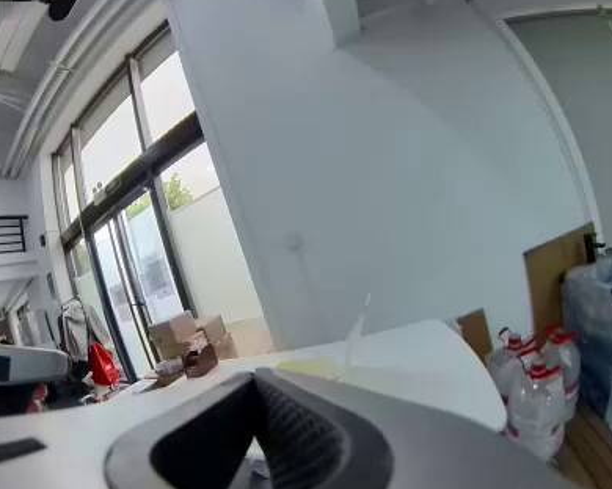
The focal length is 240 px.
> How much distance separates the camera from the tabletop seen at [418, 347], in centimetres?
about 73.0 centimetres
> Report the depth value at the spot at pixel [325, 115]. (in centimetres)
about 147.6 centimetres
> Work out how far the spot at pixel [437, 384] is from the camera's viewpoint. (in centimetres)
about 50.2 centimetres
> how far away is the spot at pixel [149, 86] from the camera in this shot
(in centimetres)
about 227.6 centimetres
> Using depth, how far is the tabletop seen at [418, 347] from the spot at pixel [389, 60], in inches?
about 65.9 inches
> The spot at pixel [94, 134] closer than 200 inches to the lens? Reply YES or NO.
YES
